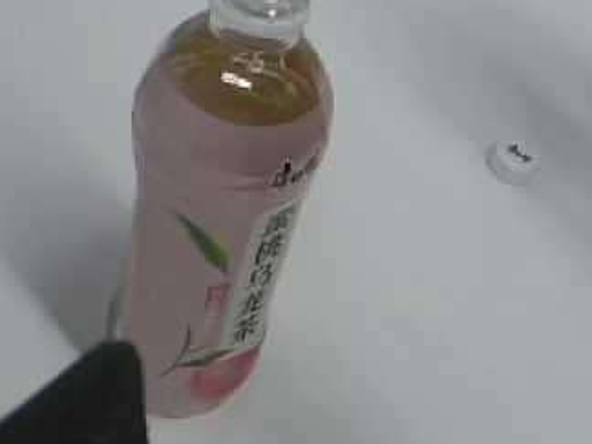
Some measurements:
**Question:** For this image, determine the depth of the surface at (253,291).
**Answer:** Approximately 341 mm

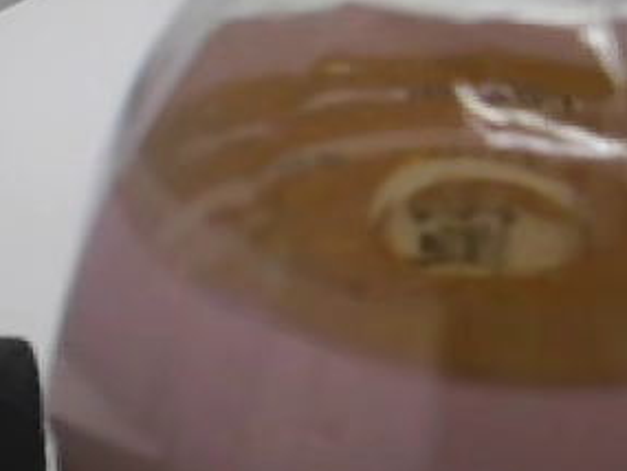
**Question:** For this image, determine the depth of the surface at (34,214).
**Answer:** Approximately 367 mm

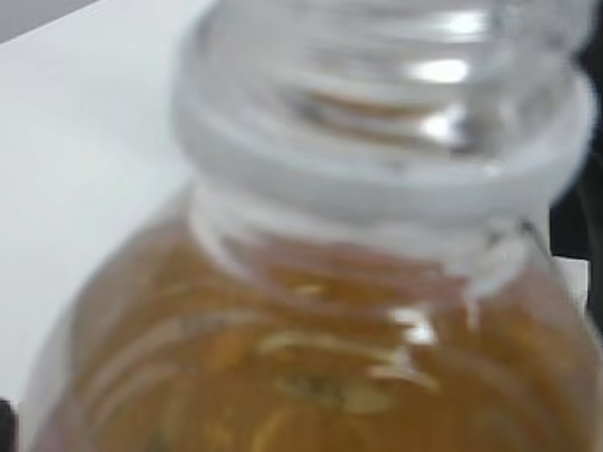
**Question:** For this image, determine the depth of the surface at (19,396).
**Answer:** Approximately 292 mm

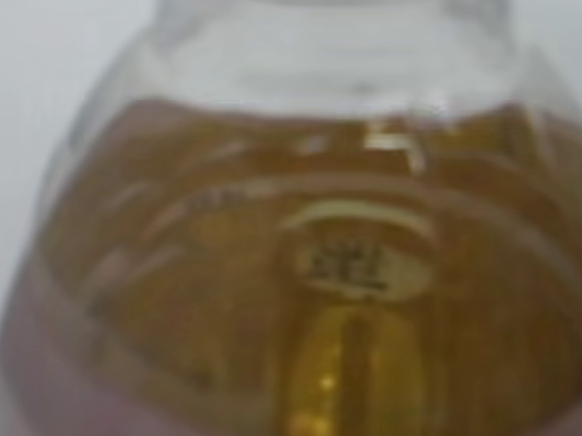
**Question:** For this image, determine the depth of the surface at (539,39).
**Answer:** Approximately 387 mm

